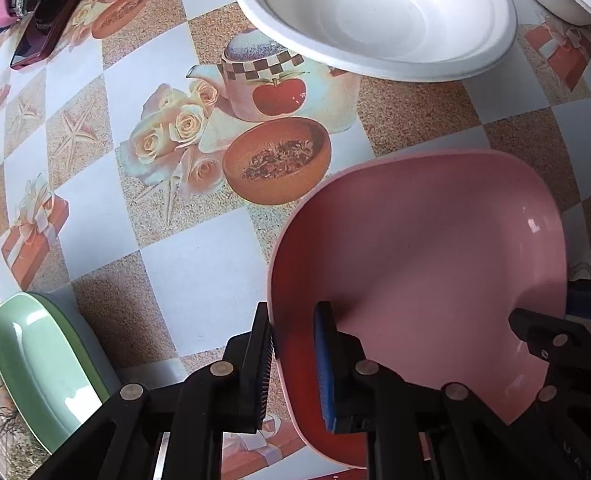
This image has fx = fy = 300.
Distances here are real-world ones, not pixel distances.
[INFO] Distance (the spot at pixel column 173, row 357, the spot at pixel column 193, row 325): 2.6 centimeters
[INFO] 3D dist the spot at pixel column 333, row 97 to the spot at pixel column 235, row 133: 5.2 centimeters
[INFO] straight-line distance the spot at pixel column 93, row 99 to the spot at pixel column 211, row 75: 8.9 centimeters
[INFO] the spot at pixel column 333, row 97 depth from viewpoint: 13.6 centimeters
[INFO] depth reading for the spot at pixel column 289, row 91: 13.8 centimeters
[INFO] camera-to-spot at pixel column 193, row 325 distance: 14.8 centimeters
